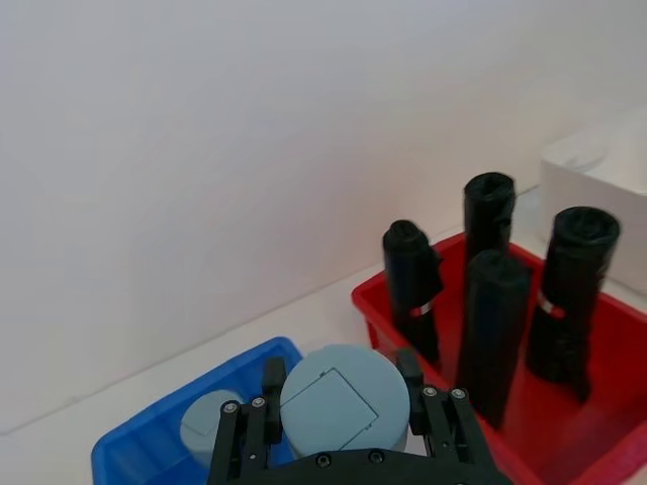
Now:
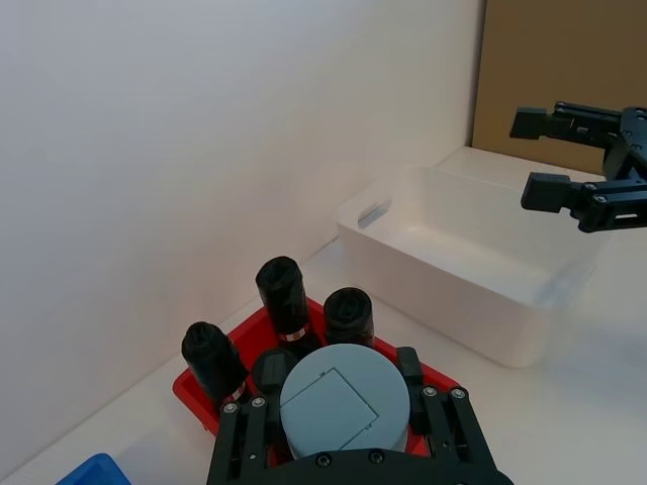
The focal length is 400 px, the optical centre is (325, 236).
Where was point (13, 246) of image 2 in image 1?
[235, 125]
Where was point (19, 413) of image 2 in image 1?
[211, 291]
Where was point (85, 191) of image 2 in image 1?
[301, 83]
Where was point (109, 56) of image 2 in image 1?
out of view
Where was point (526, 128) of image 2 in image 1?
out of view
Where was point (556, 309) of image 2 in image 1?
out of view
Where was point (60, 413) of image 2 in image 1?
[239, 303]
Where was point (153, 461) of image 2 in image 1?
hidden
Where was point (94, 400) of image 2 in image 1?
[267, 301]
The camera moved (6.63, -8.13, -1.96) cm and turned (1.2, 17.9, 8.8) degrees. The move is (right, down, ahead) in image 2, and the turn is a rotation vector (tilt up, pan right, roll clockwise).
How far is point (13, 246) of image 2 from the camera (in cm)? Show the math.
Same point in image 1: (235, 125)
Lens distortion: small
With the camera's turn undone = (235, 125) rotated by (-1.2, -17.9, -8.8) degrees = (71, 147)
Shift in y = 147 - 246 = -99 px
Pixels from centre = 147 - 236 = -89 px
Depth = (focal length × move down - pixels from centre × move ahead) / shift = (400 × (-8.13) - (-89) × (-1.96)) / (-99) = (-3252 - 174.44) / (-99) = -3426.44 / (-99) = 34.6 cm
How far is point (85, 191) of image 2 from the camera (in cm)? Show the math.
Same point in image 1: (301, 83)
Lens distortion: small
With the camera's turn undone = (301, 83) rotated by (-1.2, -17.9, -8.8) degrees = (145, 97)
Shift in y = 97 - 191 = -94 px
Pixels from centre = 97 - 236 = -139 px
Depth = (focal length × move down - pixels from centre × move ahead) / shift = (400 × (-8.13) - (-139) × (-1.96)) / (-94) = (-3252 - 272.44) / (-94) = -3524.44 / (-94) = 37.5 cm
